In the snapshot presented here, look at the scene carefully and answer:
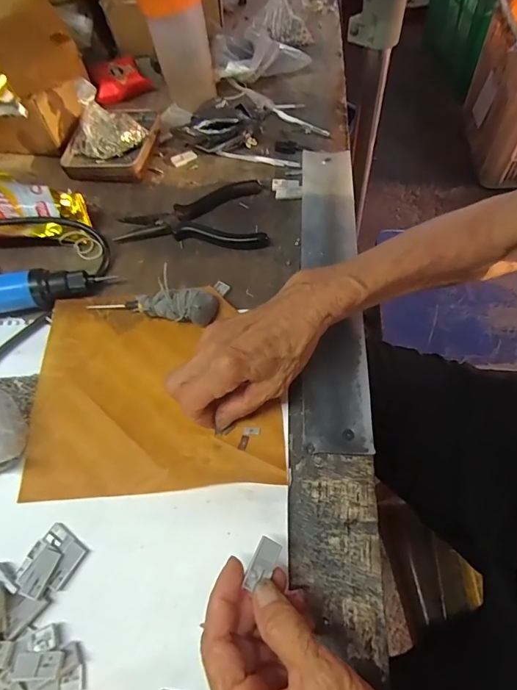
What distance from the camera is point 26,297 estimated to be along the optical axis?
1.230 feet

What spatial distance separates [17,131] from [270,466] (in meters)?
0.492

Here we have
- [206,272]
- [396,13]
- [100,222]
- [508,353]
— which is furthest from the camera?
[508,353]

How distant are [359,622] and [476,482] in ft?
0.750

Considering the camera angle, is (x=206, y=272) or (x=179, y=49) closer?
(x=206, y=272)

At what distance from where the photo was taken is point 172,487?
0.970 ft

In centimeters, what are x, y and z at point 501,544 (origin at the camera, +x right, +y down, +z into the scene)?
(23.2, 19.1, 40.1)

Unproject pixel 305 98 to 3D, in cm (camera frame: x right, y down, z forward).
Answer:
(6.1, -31.5, 53.6)

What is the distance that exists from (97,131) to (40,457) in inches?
14.34

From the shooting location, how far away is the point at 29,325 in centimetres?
38.8

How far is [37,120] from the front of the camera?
47.4cm

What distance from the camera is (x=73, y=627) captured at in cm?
26.1

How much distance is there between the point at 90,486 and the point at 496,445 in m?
0.371

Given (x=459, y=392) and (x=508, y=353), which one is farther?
(x=508, y=353)

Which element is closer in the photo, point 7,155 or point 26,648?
point 26,648

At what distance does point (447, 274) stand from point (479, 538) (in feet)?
0.884

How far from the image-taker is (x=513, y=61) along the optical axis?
1.117 m

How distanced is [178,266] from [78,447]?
18.7 centimetres

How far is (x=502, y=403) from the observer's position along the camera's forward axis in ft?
1.333

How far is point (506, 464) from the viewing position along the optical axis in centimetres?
41.0

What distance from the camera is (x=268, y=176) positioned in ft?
1.532

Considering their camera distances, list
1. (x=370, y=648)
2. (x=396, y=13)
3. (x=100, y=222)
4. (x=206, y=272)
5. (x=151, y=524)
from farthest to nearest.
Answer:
(x=396, y=13) > (x=100, y=222) > (x=206, y=272) > (x=151, y=524) > (x=370, y=648)

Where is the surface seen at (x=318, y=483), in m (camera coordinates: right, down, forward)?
(0.042, 0.097, 0.295)
